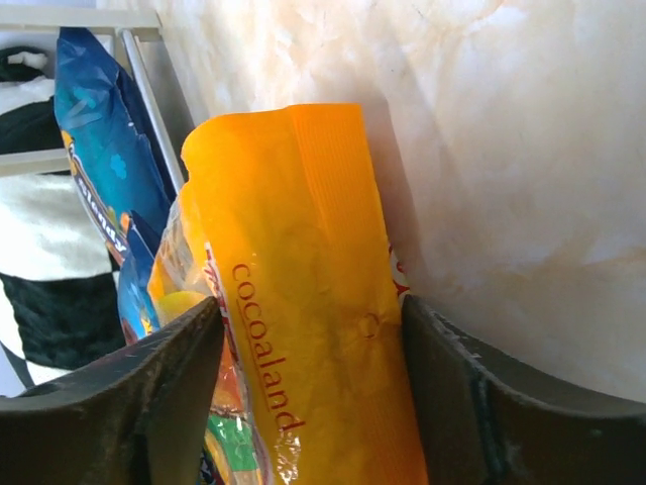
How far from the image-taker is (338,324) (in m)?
0.129

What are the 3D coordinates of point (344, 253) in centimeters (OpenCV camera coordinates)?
(0.6, 0.3, 13.1)

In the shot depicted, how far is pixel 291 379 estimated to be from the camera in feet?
0.416

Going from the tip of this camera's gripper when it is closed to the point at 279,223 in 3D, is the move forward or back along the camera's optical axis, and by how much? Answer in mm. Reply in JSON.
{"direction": "back", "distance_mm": 23}

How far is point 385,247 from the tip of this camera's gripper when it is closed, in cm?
3.2

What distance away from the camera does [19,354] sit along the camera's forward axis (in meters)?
0.614

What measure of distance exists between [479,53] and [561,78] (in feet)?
0.078

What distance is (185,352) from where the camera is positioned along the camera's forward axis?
0.352 ft

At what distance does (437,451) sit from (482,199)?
0.068m

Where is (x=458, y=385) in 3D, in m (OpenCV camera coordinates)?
(0.029, 0.030, 0.092)

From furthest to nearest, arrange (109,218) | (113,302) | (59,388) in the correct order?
(113,302)
(109,218)
(59,388)

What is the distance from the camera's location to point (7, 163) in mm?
402

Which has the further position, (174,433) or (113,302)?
(113,302)

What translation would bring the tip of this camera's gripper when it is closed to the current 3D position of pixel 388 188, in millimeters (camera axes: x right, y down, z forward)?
(26, -41, 6)

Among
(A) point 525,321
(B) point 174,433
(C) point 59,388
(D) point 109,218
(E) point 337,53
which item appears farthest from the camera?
(D) point 109,218

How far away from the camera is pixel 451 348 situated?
98mm

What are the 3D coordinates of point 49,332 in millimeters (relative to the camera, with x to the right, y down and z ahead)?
(-361, 119, 572)

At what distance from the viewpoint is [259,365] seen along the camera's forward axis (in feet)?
0.415

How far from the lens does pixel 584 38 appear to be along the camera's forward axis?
9.2 cm

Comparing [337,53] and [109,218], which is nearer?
[337,53]

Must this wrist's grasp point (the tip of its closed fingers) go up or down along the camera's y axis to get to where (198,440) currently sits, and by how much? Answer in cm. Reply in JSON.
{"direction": "down", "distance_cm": 3.2}

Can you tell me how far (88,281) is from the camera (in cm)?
55.1

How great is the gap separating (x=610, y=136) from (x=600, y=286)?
0.034 m

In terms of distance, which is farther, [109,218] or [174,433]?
[109,218]

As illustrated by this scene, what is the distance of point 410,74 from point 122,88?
243 millimetres

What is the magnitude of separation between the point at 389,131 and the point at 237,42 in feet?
0.408
